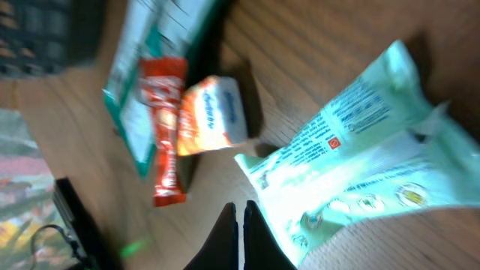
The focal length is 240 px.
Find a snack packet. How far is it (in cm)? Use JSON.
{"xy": [212, 127], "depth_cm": 18.0}
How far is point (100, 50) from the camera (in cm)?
33.2
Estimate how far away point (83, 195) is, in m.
0.451
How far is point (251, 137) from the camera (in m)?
0.200
